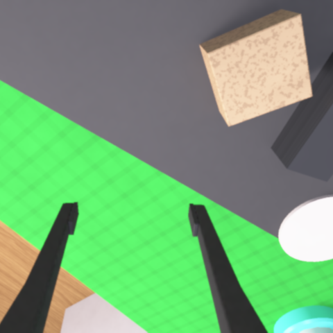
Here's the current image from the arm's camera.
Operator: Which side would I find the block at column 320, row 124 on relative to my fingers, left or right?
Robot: right
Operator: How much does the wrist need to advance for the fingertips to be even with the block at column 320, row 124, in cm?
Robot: 7.5
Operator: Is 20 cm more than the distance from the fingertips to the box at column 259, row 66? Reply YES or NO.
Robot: YES
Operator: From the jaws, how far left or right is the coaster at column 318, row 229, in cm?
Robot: 19.9 to the right
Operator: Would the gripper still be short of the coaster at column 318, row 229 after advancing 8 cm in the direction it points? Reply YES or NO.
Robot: YES
